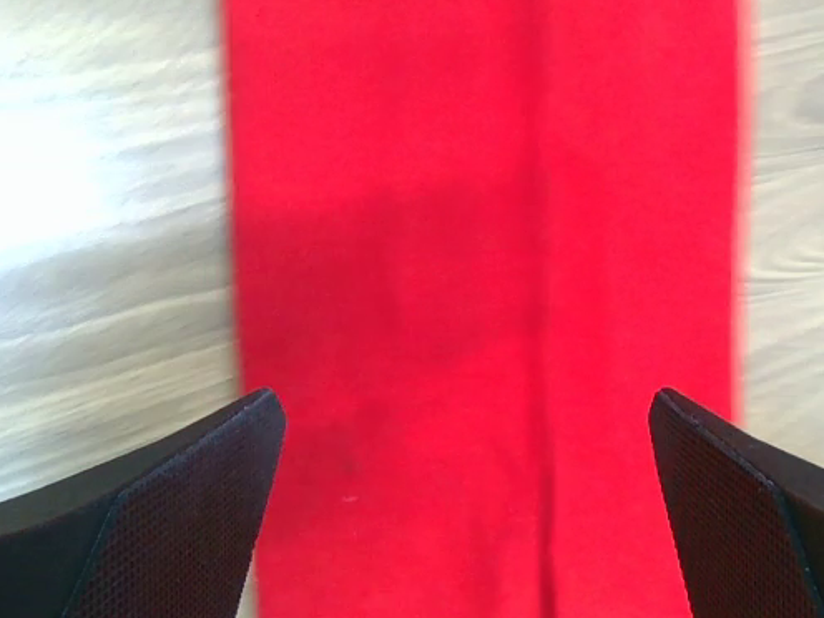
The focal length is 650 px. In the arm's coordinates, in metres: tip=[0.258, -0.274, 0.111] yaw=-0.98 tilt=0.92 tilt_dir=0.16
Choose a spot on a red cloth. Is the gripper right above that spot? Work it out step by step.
Red cloth: pixel (482, 107)
Going straight down, the gripper lands at: (350, 363)
Error right in the picture ≈ 0.050 m
Error up in the picture ≈ 0.092 m
Picture right, in the arm's axes = (cos(yaw), sin(yaw)) = (cos(-0.98), sin(-0.98)) = (0.557, -0.830)
Picture up, in the arm's axes = (-sin(yaw), cos(yaw)) = (0.830, 0.557)
Move = error right × picture right + error up × picture up = 0.050 × (0.557, -0.830) + 0.092 × (0.830, 0.557) = (0.104, 0.010) m
Target = tip + move = (0.258, -0.274) + (0.104, 0.010) = (0.362, -0.264) m
Length of the move = √(0.104² + 0.010²) = 0.104 m
Lined up (within 0.02 m)? 0.104 ≥ 0.02, so no
